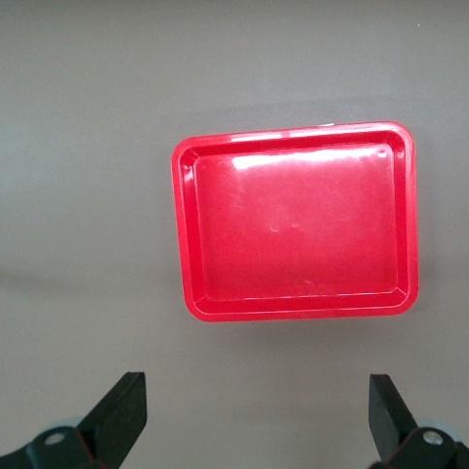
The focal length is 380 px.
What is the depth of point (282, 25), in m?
0.513
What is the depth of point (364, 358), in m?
0.568
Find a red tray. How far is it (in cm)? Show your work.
Pixel: (297, 217)
Opposite edges: (177, 228), (416, 217)
Size in the image = √((416 − 177)² + (228 − 217)²) = 239 px
Real size ≈ 33.1 cm
Depth = focal length × real size / size in the image = 380 × 33.1 / 239 = 52.6 cm
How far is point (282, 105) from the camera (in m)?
0.527
